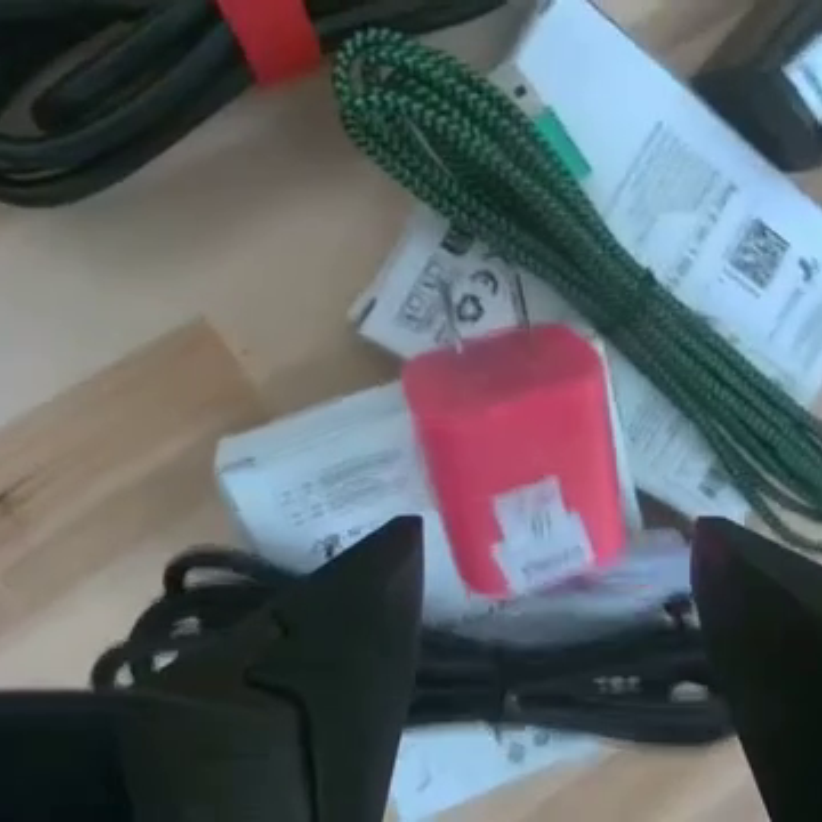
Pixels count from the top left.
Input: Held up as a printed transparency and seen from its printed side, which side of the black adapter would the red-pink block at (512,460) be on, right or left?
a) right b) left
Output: b)
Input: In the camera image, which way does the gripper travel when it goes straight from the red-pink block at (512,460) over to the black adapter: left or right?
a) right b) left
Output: a)
